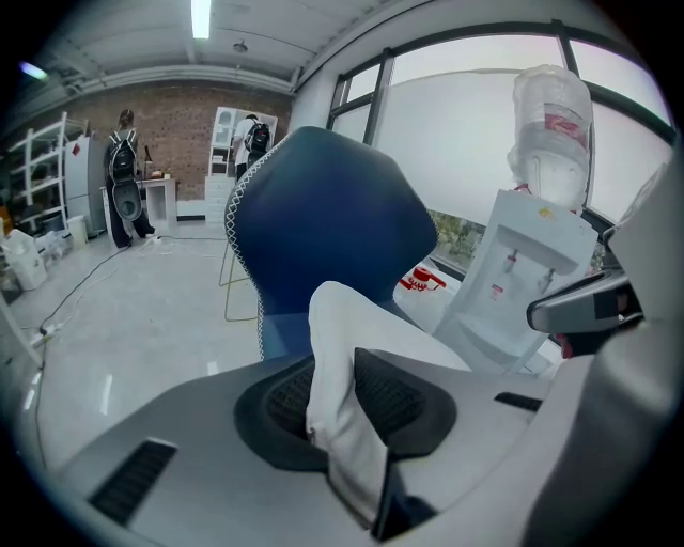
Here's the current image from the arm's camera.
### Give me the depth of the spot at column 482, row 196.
The camera is 84.2 centimeters from the spot at column 482, row 196.

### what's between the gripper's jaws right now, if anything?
something white that looks like fabric

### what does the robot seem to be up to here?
it looks like it's working near a chair, but the exact task isn't clear.

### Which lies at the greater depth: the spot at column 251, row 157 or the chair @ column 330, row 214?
The spot at column 251, row 157, by depth.

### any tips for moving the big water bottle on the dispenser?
keep it upright and support its weight

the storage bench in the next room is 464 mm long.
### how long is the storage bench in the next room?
464 mm

